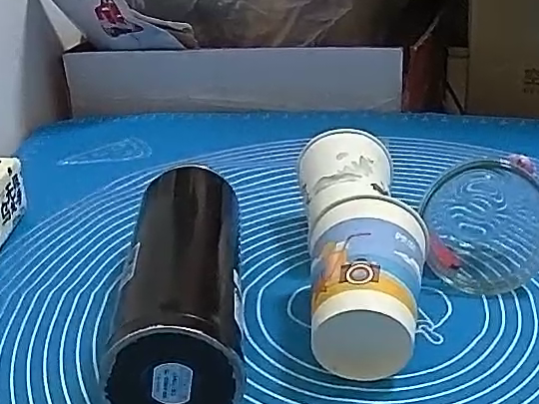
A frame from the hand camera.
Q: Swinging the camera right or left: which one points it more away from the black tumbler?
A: right
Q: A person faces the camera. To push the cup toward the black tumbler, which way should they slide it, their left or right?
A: right
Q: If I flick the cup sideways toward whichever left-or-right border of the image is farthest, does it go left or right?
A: left
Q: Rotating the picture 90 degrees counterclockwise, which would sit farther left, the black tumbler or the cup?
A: the cup
